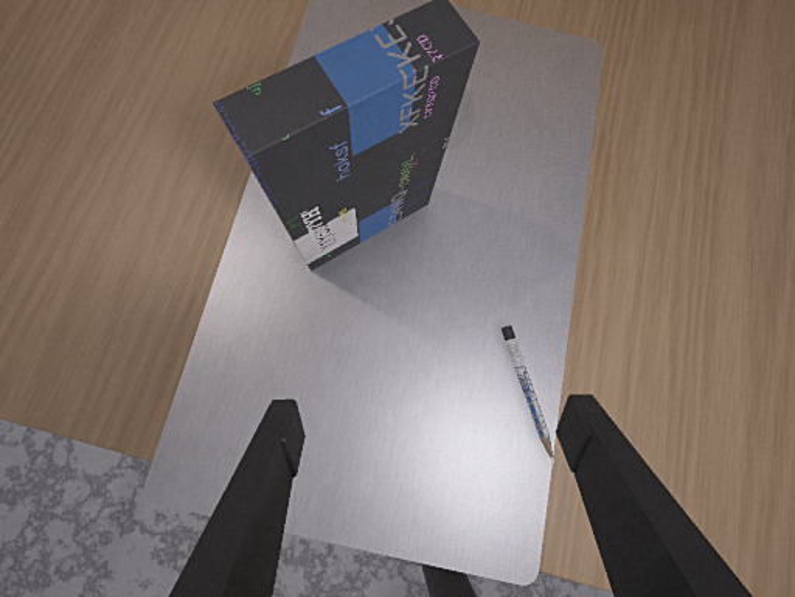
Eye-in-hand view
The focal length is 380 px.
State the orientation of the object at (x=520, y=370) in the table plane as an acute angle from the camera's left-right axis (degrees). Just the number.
74
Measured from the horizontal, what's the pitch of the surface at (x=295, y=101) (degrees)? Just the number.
0
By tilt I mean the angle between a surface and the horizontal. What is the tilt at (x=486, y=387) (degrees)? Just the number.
0
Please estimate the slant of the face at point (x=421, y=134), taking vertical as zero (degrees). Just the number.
0
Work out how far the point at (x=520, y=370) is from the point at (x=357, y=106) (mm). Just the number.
267
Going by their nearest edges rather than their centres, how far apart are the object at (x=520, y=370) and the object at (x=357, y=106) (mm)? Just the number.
145
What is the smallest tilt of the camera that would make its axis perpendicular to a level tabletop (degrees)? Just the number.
12
